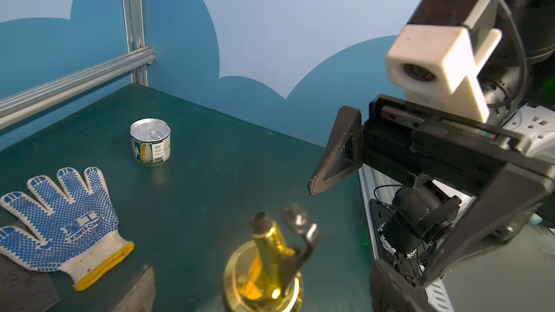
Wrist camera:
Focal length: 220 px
> Along the gripper's own up/down axis, how far is the yellow cuff located at [91, 277] from the gripper's pointing line in cm? Tell me briefly.
Offset is 18.7 cm down.
> From the wrist camera view, is the yellow cuff located at [91, 277] on the gripper's left side?
Yes
> Distance from the jaw tips to the glove located at [74, 242] along the approach axis in cm? Tell me briefly.
Looks like 15.4 cm.
> Along the gripper's forward direction, how far do the fingertips have left to the small tin can located at [150, 131] in cm? Tell me briefly.
33.7 cm in the pointing direction.
> how far till the fingertips are even with the yellow cuff located at [91, 277]
Measure in cm. Tell me briefly.
11.8 cm more.
> gripper has to go right for the small tin can located at [150, 131]?
No
> Horizontally speaking, is the glove located at [74, 242] right of the tool tip?
No
